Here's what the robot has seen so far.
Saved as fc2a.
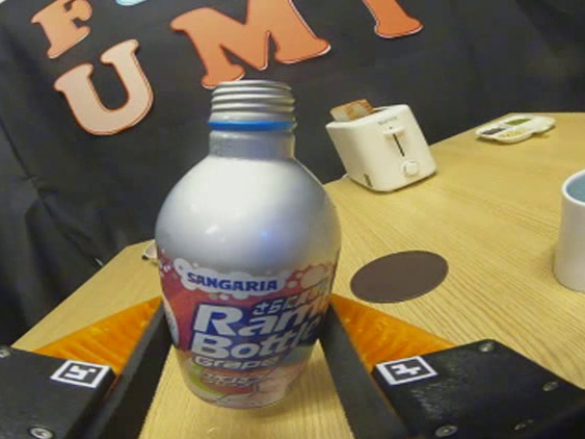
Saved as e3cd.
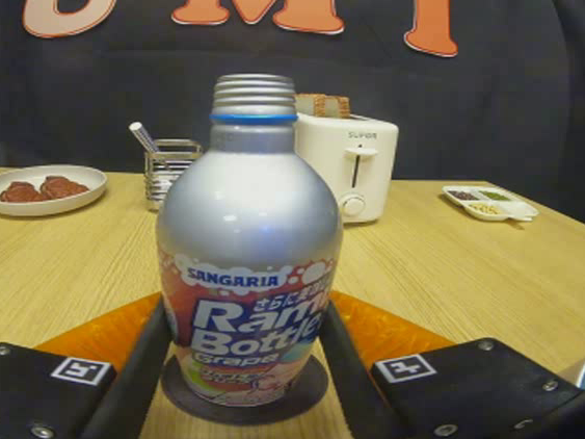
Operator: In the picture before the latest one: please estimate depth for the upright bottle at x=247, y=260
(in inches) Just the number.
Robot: 4
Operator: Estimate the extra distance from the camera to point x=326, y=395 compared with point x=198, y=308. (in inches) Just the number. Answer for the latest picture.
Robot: 3
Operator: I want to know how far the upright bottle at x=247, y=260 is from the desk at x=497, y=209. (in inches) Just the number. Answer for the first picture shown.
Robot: 15
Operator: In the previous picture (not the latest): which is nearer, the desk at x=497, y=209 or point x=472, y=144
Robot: desk at x=497, y=209
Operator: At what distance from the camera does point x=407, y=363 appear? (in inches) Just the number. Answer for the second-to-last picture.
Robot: 3
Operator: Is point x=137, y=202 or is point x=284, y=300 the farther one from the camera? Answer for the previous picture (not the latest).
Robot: point x=137, y=202
